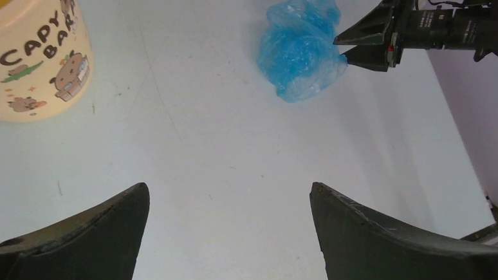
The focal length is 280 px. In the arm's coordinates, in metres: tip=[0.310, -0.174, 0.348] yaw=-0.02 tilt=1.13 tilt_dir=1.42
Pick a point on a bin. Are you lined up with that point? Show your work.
Bin: at (22, 58)
Spot straight below the gripper: (181, 210)
Gap right in the picture ≈ -0.182 m
Gap up in the picture ≈ 0.148 m
Picture right, in the arm's axes = (cos(yaw), sin(yaw)) = (cos(-0.02), sin(-0.02)) = (1.000, -0.020)
Picture up, in the arm's axes = (-sin(yaw), cos(yaw)) = (0.020, 1.000)
Move = gap right × picture right + gap up × picture up = -0.182 × (1.000, -0.020) + 0.148 × (0.020, 1.000) = (-0.179, 0.152) m
New position = tip + move = (0.310, -0.174) + (-0.179, 0.152) = (0.131, -0.022) m
Length of the move = √((-0.179)² + 0.152²) = 0.235 m
Lined up (within 0.02 m)? 0.235 ≥ 0.02, so no
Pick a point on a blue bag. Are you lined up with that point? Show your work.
Blue bag: at (300, 48)
Spot straight below the gripper: (181, 210)
Gap right in the picture ≈ 0.200 m
Gap up in the picture ≈ 0.289 m
Picture right, in the arm's axes = (cos(yaw), sin(yaw)) = (cos(-0.02), sin(-0.02)) = (1.000, -0.020)
Picture up, in the arm's axes = (-sin(yaw), cos(yaw)) = (0.020, 1.000)
Move = gap right × picture right + gap up × picture up = 0.200 × (1.000, -0.020) + 0.289 × (0.020, 1.000) = (0.206, 0.285) m
New position = tip + move = (0.310, -0.174) + (0.206, 0.285) = (0.516, 0.111) m
Length of the move = √(0.206² + 0.285²) = 0.352 m
Lined up (within 0.02 m)? 0.352 ≥ 0.02, so no
